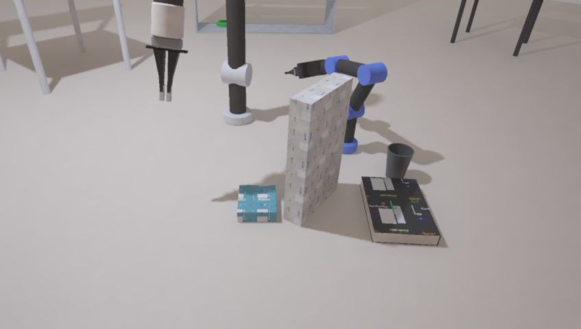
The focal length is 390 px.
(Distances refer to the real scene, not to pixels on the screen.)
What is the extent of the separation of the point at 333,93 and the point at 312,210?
0.314 m

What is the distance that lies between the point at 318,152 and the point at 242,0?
0.611 meters

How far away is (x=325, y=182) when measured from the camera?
1031 mm

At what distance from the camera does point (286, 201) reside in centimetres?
97.5

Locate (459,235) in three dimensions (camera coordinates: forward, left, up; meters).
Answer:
(0.993, -0.431, -0.181)

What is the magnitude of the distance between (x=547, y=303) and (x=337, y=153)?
57.1 centimetres

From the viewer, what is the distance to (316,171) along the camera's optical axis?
0.953 meters

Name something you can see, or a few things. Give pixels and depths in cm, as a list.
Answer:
- box (315, 145): 89.3 cm
- cup (397, 162): 113.4 cm
- book (398, 212): 100.6 cm

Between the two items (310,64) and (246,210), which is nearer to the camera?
(246,210)

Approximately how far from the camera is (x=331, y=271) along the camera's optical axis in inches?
34.34

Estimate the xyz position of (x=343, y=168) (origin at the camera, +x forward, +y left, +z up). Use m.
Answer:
(1.223, -0.167, -0.014)

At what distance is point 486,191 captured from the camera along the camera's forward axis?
3.809 feet

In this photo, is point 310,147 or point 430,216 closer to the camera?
point 310,147

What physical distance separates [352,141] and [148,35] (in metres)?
1.629

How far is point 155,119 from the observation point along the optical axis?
1.432 m

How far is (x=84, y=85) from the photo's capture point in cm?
165.8

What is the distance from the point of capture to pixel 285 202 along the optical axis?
0.979 meters

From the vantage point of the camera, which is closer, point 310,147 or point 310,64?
point 310,147
